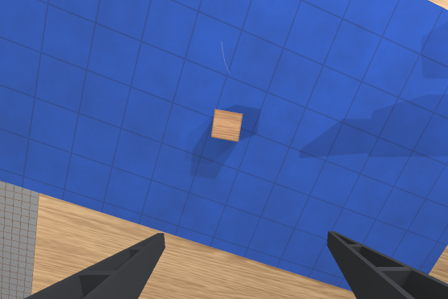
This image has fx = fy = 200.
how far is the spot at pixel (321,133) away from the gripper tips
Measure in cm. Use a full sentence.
The Euclidean distance from the gripper fingertips to the spot at pixel (321,133) is 17.7 cm.

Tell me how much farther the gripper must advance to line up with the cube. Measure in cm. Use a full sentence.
Along the gripper's pointing direction, the cube lies ahead of the fingertips by 11.1 cm.

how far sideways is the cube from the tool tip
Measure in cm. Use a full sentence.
Lining my fingers up with the cube takes a sideways move of 1.9 cm left.

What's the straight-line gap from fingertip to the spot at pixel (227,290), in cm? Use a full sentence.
The spot at pixel (227,290) lies roughly 22.2 cm from the fingertips.

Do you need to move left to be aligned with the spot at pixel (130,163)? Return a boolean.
True

